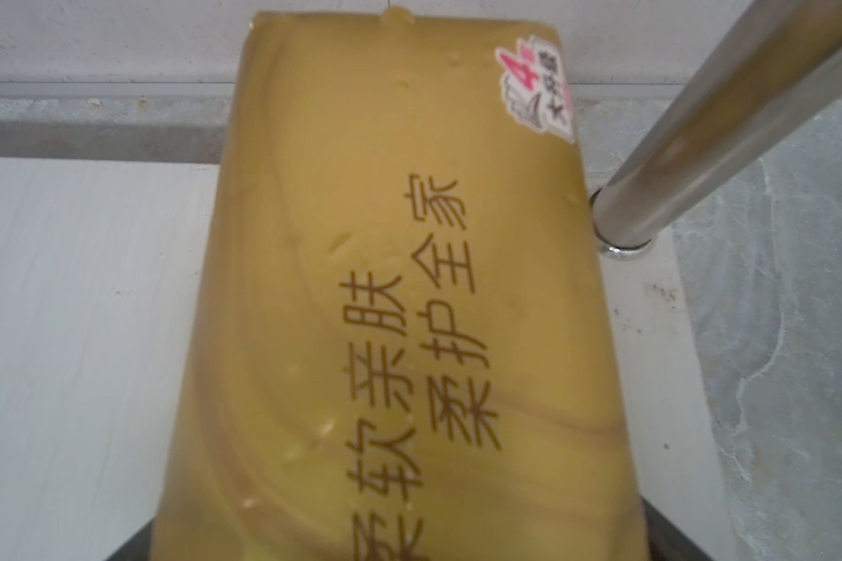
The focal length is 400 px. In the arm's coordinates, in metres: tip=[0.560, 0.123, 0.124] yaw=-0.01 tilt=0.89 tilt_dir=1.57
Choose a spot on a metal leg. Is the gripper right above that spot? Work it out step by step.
Metal leg: pixel (750, 75)
Spot straight below the gripper: (410, 494)
Gap right in the image ~ 0.076 m
Gap up in the image ~ 0.081 m
Image right, in the arm's axes = (cos(yaw), sin(yaw)) = (cos(-0.01), sin(-0.01)) = (1.000, -0.010)
Image up, in the arm's axes = (-sin(yaw), cos(yaw)) = (0.010, 1.000)
Move = gap right * image right + gap up * image up = 0.076 * (1.000, -0.010) + 0.081 * (0.010, 1.000) = (0.077, 0.080) m
New position = tip + move = (0.560, 0.123) + (0.077, 0.080) = (0.637, 0.203) m
Length of the move = sqrt(0.077**2 + 0.080**2) = 0.111 m
Lined up (within 0.02 m)? 0.111 >= 0.02, so no
